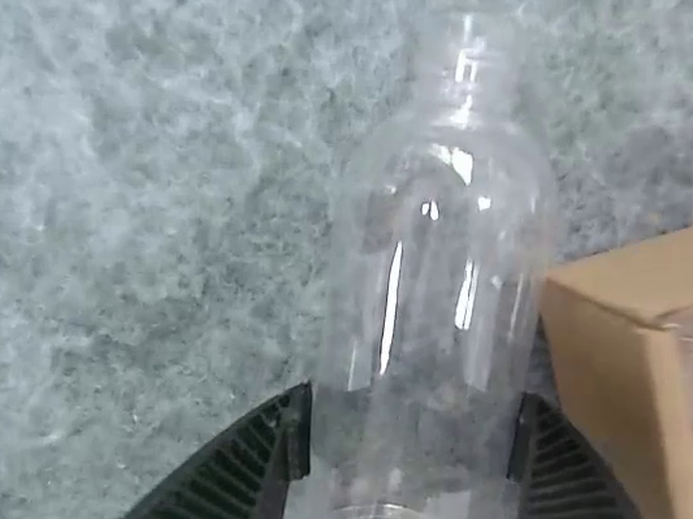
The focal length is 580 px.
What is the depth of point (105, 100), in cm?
12.8
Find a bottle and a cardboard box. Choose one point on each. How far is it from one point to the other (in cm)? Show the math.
Bottle: at (442, 237), depth ≈ 12.3 cm
Cardboard box: at (613, 305), depth ≈ 10.2 cm
Difference in the image plane ≈ 3.1 cm
Depth difference = 12.3 − 10.2 = 2.1 cm
Total distance = √(difference in the image plane² + depth difference²) = √(3.1² + 2.1²) = 3.7 cm
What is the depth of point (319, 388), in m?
0.134
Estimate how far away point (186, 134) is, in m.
0.130
